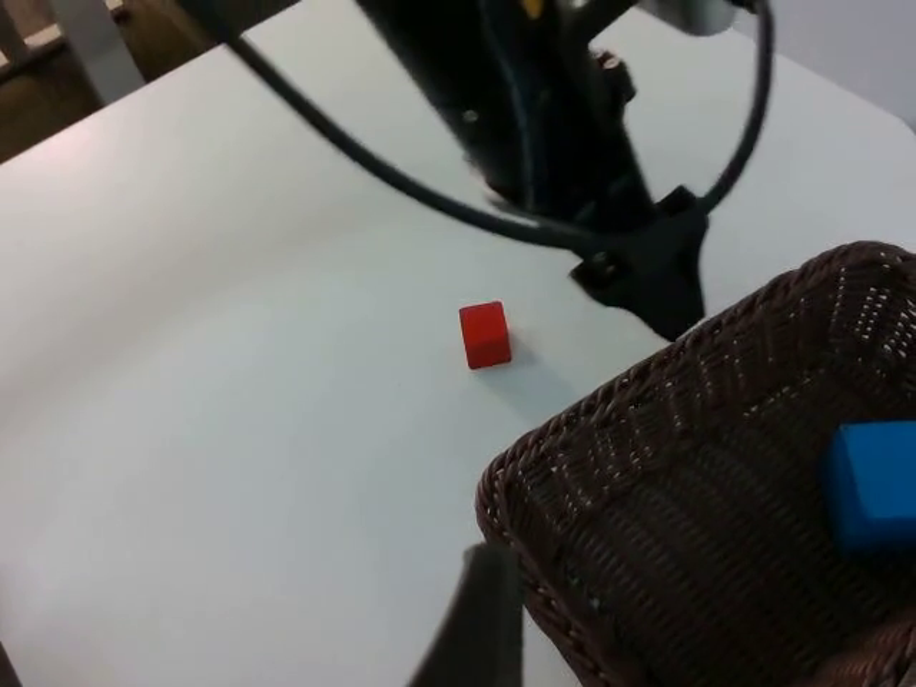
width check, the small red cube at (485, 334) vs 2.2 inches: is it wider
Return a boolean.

False

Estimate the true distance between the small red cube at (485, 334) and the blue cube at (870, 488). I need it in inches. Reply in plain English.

Straight line: 9.1 inches.

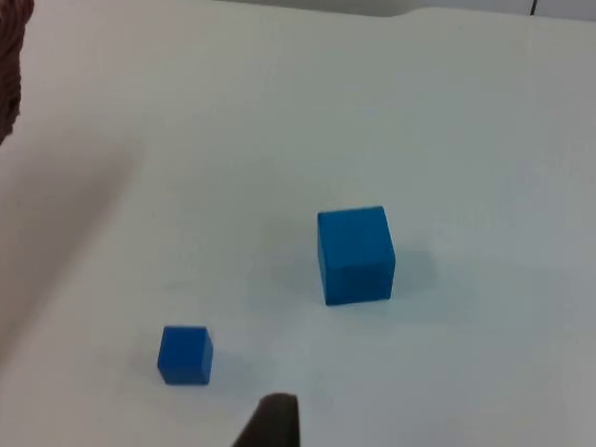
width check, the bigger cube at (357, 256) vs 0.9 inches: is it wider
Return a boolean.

True

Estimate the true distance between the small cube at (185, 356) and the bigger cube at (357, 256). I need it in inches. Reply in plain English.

Straight line: 5.2 inches.

